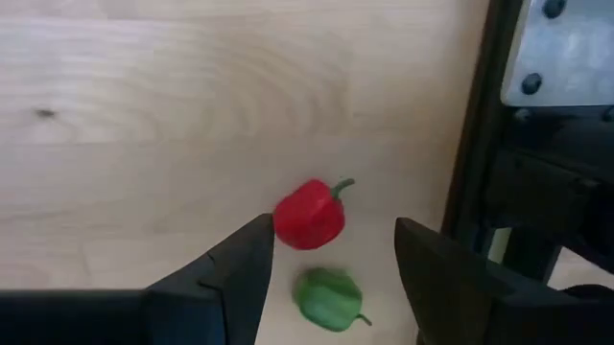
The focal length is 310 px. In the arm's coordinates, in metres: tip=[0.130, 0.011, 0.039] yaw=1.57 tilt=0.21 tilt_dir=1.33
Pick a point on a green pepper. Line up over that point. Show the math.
Green pepper: pixel (327, 291)
Going straight down, the gripper lands at: (311, 174)
Offset right in the picture ≈ 0.005 m
Offset up in the picture ≈ -0.060 m
Picture right, in the arm's axes = (cos(yaw), sin(yaw)) = (cos(1.57), sin(1.57)) = (0.001, 1.000)
Picture up, in the arm's axes = (-sin(yaw), cos(yaw)) = (-1.000, 0.001)
Move = offset right × picture right + offset up × picture up = 0.005 × (0.001, 1.000) + (-0.060) × (-1.000, 0.001) = (0.060, 0.005) m
Target = tip + move = (0.130, 0.011) + (0.060, 0.005) = (0.190, 0.016) m
Length of the move = √(0.060² + 0.005²) = 0.060 m
Lined up before moving (within 0.02 m)? 0.060 ≥ 0.02, so no
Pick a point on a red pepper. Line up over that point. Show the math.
Red pepper: pixel (308, 215)
Going straight down, the gripper lands at: (311, 174)
Offset right in the picture ≈ -0.005 m
Offset up in the picture ≈ -0.013 m
Picture right, in the arm's axes = (cos(yaw), sin(yaw)) = (cos(1.57), sin(1.57)) = (0.001, 1.000)
Picture up, in the arm's axes = (-sin(yaw), cos(yaw)) = (-1.000, 0.001)
Move = offset right × picture right + offset up × picture up = -0.005 × (0.001, 1.000) + (-0.013) × (-1.000, 0.001) = (0.013, -0.005) m
Target = tip + move = (0.130, 0.011) + (0.013, -0.005) = (0.143, 0.006) m
Length of the move = √(0.013² + (-0.005)²) = 0.014 m
Lined up before moving (within 0.02 m)? 0.014 < 0.02, so yes
